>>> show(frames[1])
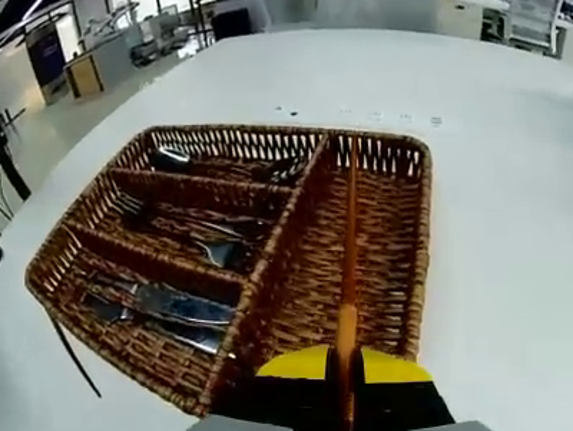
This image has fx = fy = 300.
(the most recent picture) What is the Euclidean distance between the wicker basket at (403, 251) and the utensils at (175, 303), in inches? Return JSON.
{"result_in": 7.3}
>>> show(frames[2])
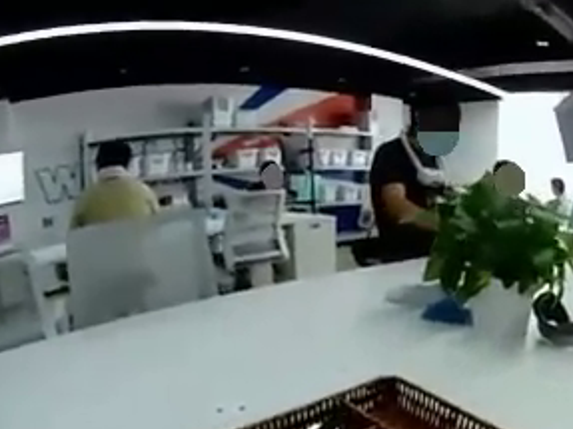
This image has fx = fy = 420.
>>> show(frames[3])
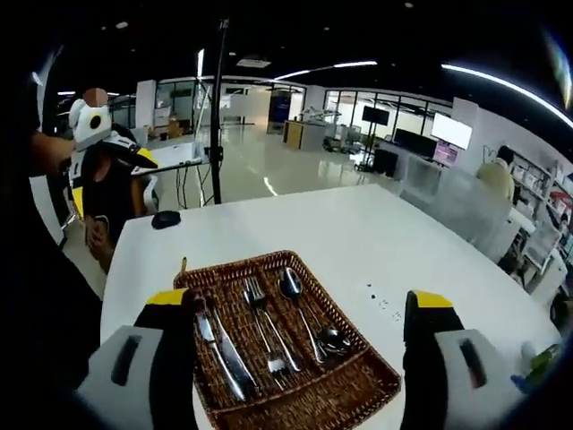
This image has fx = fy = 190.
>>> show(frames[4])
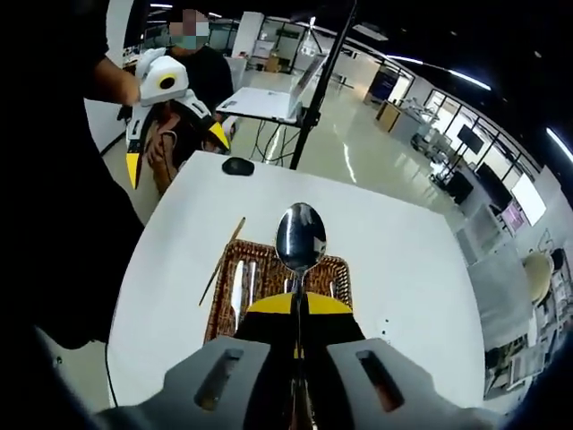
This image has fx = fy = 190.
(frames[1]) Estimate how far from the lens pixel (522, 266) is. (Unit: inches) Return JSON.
{"result_in": 7.8}
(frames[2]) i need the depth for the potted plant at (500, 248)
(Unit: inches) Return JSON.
{"result_in": 28.4}
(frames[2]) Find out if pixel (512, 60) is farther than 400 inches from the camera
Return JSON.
{"result": false}
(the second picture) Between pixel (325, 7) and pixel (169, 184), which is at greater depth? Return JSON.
{"result": "pixel (169, 184)"}
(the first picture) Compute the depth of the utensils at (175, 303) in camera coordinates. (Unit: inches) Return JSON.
{"result_in": 8.8}
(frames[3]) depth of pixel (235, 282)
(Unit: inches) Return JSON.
{"result_in": 13.8}
